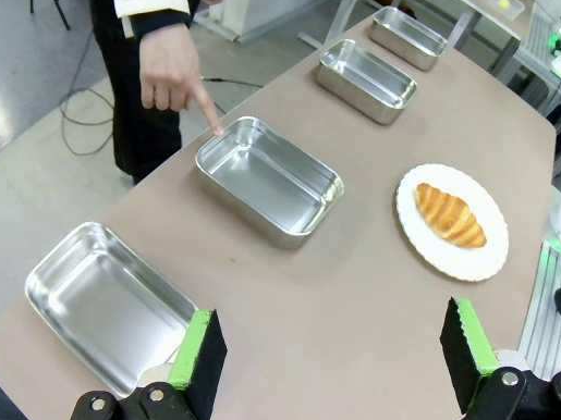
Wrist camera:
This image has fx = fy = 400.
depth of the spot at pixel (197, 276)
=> 47.6 centimeters
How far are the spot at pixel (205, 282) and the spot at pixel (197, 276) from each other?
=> 1.2 centimeters
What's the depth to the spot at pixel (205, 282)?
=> 47.4 centimeters
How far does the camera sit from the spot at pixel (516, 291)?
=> 57.6 centimeters
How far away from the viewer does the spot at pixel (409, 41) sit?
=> 80.7 centimeters
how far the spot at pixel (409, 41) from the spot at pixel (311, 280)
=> 61.3 centimeters
